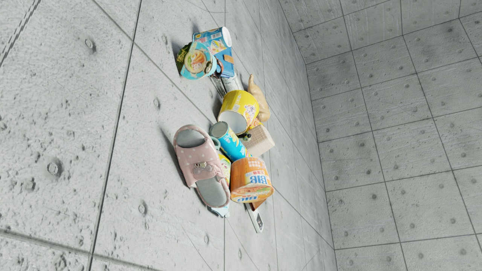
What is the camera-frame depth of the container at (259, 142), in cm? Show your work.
Edge pixels: (246, 148), (269, 132)
Actual size parallel to the image plane ≈ 10.8 cm
Size in the image = √((269 − 246)² + (148 − 132)²) = 28 px
Focal length ≈ 350 px
Distance = focal length × actual size ÷ size in the image = 350 × 10.8 ÷ 28 = 135.0 cm
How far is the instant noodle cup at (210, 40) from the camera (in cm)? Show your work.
Edge pixels: (192, 41), (229, 32)
Actual size parallel to the image plane ≈ 13.0 cm
Size in the image = √((229 − 192)² + (41 − 32)²) = 38 px
Distance = focal length × actual size ÷ size in the image = 350 × 13.0 ÷ 38 = 119.7 cm
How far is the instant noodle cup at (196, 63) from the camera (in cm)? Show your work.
Edge pixels: (175, 60), (216, 60)
Actual size parallel to the image plane ≈ 12.5 cm
Size in the image = 216 − 175 = 41 px
Distance = focal length × actual size ÷ size in the image = 350 × 12.5 ÷ 41 = 106.7 cm
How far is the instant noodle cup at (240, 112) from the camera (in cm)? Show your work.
Edge pixels: (251, 94), (229, 126)
Actual size parallel to the image plane ≈ 13.7 cm
Size in the image = √((251 − 229)² + (126 − 94)²) = 39 px
Distance = focal length × actual size ÷ size in the image = 350 × 13.7 ÷ 39 = 122.9 cm
